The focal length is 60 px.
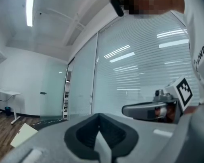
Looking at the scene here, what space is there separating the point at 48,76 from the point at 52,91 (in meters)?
0.504

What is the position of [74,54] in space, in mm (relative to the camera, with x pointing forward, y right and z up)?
(1786, -903, 916)

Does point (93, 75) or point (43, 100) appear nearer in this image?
point (93, 75)

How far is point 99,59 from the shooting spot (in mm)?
792

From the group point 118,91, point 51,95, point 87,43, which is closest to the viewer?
point 118,91

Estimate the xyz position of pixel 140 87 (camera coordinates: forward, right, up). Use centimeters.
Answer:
(41.6, 28.9, -4.2)

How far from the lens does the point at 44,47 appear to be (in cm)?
157.3

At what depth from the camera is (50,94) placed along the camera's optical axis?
1621 mm

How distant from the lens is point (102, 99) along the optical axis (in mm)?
638

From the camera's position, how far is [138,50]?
0.463 metres

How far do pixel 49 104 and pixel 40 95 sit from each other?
0.441 m

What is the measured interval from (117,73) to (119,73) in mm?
17

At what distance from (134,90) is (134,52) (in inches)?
13.09

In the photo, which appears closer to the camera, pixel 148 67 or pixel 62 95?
pixel 148 67

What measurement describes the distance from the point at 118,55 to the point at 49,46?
2.767m

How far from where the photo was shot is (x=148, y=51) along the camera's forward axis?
40.7 centimetres

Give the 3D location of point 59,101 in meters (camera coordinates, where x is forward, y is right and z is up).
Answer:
(1.829, -1.515, -0.728)

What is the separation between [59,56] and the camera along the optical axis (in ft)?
6.662

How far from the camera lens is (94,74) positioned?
0.804 meters

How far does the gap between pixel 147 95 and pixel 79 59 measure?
144.2 centimetres

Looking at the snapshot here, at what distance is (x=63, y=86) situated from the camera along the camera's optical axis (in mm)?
2018

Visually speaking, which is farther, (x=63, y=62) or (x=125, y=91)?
(x=63, y=62)

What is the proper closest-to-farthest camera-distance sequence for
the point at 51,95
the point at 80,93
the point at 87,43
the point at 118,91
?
the point at 118,91, the point at 80,93, the point at 87,43, the point at 51,95
